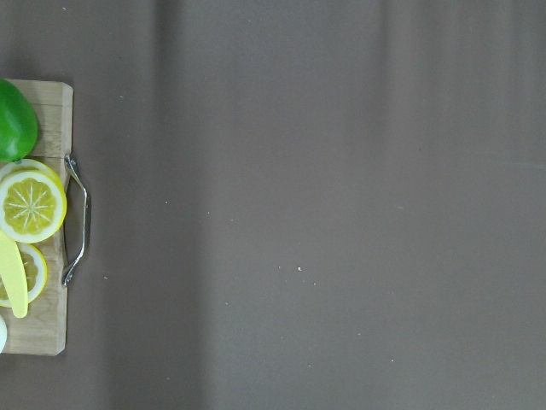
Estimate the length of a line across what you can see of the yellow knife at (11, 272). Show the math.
Physical span: about 7.1 cm
Edge pixels: (6, 235), (19, 317)
Span in the image = sqrt((19 - 6)^2 + (317 - 235)^2) = 83 px
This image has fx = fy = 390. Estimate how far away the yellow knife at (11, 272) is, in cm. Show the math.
Depth = focal length * physical span / span in the image = 390 * 7.1 / 83 = 33.4 cm
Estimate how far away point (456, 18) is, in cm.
35.5
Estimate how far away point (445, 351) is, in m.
0.368
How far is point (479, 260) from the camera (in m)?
0.365
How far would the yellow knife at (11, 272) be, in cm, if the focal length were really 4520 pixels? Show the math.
Depth = focal length * physical span / span in the image = 4520 * 7.1 / 83 = 386.7 cm
